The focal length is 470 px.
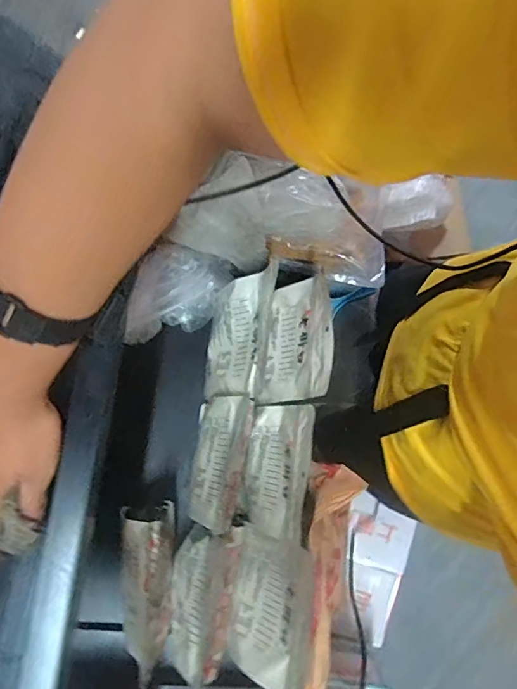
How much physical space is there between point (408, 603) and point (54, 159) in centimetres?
132.0

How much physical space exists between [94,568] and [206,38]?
2.329 feet

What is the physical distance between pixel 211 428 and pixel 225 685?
1.231ft

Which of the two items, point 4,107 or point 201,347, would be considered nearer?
point 4,107

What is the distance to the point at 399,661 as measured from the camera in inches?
47.56

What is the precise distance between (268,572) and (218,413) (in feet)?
0.72

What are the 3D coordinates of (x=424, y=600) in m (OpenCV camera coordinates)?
(0.420, 0.648, 1.198)

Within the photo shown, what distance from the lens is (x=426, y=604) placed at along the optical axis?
3.928ft

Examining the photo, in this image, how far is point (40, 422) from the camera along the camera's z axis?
325 millimetres

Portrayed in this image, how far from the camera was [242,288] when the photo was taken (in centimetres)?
66.0

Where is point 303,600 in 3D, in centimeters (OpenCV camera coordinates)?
(5.4, 30.4, 56.3)

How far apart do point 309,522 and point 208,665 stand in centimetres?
20.8

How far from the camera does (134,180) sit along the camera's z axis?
0.825 ft

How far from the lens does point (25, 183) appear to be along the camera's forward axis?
0.25m

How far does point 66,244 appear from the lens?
0.858ft

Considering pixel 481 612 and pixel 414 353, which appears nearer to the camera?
pixel 414 353

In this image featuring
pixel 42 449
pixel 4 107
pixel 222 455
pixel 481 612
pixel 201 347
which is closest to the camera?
pixel 42 449

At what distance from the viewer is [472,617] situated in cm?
117.0

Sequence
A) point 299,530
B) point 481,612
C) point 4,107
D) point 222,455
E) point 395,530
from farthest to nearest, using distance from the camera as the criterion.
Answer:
point 481,612 → point 395,530 → point 222,455 → point 299,530 → point 4,107

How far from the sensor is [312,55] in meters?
0.17

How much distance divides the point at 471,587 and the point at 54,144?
1.33 meters

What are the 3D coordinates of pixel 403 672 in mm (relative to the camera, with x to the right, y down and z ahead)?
(371, 836, 1209)

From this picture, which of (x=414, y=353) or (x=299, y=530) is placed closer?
(x=414, y=353)
